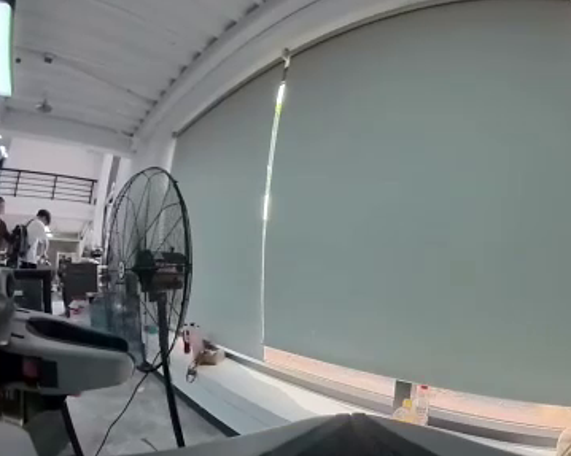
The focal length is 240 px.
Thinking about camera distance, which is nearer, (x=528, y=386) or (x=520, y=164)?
(x=528, y=386)

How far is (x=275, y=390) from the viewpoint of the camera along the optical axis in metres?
1.170

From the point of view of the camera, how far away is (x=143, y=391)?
1.800 meters

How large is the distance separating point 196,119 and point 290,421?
9.155 feet

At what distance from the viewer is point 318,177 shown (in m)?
1.253

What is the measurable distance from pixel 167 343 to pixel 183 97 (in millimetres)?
2400

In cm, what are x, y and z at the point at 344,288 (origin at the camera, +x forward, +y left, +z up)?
(102.2, -25.7, -26.4)

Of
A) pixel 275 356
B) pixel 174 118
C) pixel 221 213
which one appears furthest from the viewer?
pixel 174 118

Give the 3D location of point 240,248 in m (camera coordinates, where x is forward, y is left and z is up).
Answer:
(1.605, 0.290, -0.128)

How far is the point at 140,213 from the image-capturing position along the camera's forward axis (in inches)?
39.05

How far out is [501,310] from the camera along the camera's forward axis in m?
0.567

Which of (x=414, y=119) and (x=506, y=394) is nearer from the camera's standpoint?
(x=506, y=394)

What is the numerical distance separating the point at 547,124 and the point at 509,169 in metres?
0.262

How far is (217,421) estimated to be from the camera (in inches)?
50.89

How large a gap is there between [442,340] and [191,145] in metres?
2.687

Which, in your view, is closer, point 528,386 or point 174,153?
point 528,386

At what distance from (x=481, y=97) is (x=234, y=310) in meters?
1.769

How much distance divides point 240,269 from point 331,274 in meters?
0.702

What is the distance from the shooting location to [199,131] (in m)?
2.449

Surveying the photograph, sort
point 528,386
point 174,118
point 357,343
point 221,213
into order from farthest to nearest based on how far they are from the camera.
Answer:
1. point 174,118
2. point 221,213
3. point 357,343
4. point 528,386

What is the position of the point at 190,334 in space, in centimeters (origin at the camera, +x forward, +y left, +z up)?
(180.0, 79.4, -79.5)

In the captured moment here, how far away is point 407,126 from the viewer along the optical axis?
0.974 meters

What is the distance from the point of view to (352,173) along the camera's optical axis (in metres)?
1.117
